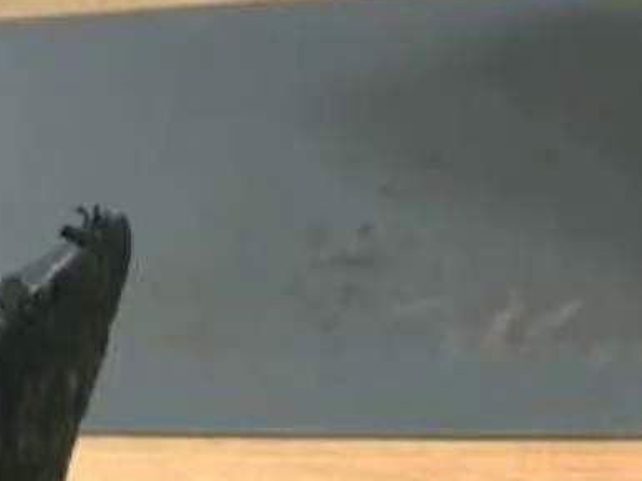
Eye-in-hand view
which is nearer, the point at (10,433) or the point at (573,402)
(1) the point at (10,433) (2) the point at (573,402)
1
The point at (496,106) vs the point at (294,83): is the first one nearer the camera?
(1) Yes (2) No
1
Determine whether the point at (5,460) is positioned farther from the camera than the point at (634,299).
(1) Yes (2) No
2
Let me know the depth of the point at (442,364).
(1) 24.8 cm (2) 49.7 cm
1
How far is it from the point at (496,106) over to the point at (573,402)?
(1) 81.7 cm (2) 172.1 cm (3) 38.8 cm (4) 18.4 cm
4
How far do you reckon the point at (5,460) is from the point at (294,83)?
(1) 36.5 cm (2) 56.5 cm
1
